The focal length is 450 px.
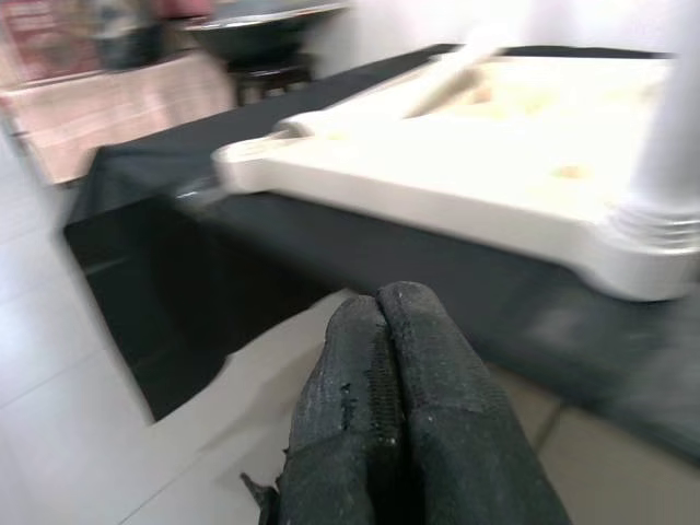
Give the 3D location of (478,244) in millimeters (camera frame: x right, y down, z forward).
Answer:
(89, -12, 310)

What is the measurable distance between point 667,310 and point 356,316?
0.234 m

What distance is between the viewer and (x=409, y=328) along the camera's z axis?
0.074 metres

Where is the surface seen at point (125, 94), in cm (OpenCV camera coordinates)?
(-52.0, -38.5, 100.5)

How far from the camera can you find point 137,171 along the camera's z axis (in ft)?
1.539

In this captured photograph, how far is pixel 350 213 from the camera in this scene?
1.164 ft

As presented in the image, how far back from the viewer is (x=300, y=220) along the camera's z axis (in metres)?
0.357

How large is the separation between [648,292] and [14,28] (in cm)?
114.4

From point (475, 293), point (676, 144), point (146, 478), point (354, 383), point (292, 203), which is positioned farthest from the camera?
point (146, 478)

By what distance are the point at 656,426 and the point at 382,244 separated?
0.190 meters

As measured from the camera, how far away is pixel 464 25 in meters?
0.888

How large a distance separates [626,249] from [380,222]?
0.551 ft

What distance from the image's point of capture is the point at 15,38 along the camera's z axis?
34.41 inches

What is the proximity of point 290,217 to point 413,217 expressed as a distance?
0.339 ft

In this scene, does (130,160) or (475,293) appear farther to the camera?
(130,160)

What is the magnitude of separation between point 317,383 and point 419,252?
249 millimetres

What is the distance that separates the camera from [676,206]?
213 millimetres

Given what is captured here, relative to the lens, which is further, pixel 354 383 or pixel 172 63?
pixel 172 63

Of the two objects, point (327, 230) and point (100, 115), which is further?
point (100, 115)

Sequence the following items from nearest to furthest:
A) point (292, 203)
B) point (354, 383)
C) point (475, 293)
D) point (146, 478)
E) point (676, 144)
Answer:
point (354, 383) < point (676, 144) < point (475, 293) < point (292, 203) < point (146, 478)

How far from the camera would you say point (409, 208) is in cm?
31.8

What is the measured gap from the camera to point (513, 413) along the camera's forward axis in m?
0.064

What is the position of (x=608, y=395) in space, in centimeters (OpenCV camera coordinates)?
(12.2, 6.3, 20.6)
